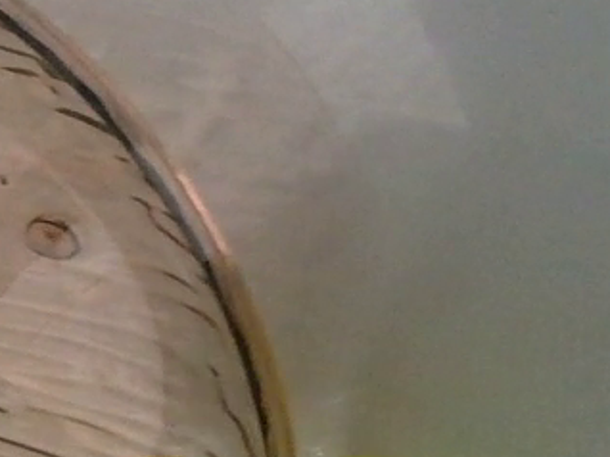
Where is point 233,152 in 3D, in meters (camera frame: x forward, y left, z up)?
(0.085, 0.008, 0.009)

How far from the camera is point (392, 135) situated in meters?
0.079

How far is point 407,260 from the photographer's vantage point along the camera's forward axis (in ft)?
0.273

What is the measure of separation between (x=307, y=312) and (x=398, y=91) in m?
0.028

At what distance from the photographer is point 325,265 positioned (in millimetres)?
86

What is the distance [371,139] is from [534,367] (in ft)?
0.100

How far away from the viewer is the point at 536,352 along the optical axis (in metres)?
0.083

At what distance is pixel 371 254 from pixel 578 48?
1.16 inches

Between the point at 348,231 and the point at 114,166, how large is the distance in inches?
1.22

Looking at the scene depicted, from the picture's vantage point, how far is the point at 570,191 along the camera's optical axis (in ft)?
0.251

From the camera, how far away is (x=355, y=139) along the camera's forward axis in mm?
81

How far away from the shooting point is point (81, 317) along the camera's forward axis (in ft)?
0.321

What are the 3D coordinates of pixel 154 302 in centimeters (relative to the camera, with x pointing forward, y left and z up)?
(9.6, 1.9, -0.9)

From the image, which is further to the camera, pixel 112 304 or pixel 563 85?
pixel 112 304

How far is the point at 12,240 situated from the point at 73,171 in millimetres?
13

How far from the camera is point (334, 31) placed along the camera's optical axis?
7.7 cm

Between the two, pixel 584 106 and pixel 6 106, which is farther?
pixel 6 106

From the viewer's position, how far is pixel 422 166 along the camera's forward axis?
79 mm

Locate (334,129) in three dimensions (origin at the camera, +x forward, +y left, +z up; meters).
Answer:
(0.081, -0.003, 0.011)
